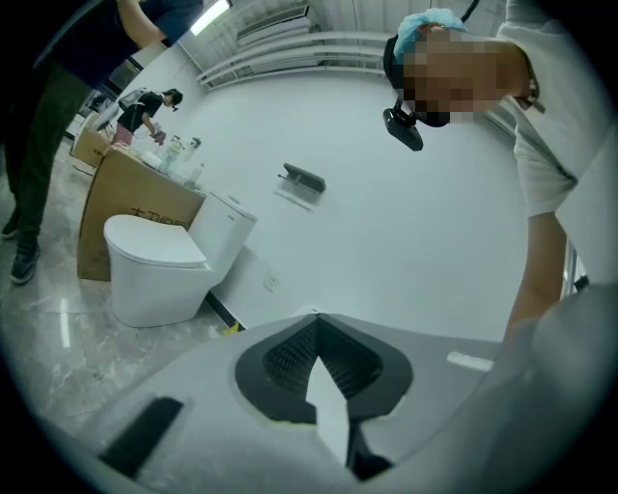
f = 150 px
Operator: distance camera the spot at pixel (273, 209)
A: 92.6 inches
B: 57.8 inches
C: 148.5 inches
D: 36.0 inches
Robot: D
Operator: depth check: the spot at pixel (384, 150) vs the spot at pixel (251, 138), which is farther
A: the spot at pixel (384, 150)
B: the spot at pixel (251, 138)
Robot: B
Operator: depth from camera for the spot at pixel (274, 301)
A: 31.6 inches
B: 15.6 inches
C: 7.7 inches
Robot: A
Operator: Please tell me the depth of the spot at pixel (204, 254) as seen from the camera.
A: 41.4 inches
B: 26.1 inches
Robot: B
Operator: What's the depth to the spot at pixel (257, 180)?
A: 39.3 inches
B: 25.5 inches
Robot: A
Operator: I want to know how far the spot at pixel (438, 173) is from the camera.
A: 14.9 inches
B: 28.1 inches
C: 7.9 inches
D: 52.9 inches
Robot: B
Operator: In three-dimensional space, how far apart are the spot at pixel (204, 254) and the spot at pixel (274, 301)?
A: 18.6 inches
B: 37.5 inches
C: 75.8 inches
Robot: A
